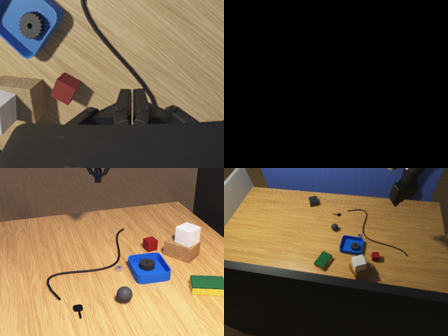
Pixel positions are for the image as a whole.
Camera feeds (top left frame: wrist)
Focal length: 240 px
1. Guess how far the tray at x=17, y=6 is from the lens.
The camera is 367 millimeters from the tray at x=17, y=6.
2. Looking at this photo, what's the depth of the gear at x=28, y=25?
362 millimeters, roughly.
3. Looking at this photo, what's the depth of the box at x=25, y=95?
I'd say 377 millimeters.
4. Give me the range from the camera to the cube at x=65, y=88.
The depth is 371 millimeters.
5. what depth is the surface at x=145, y=29 at
344 millimeters from the camera.
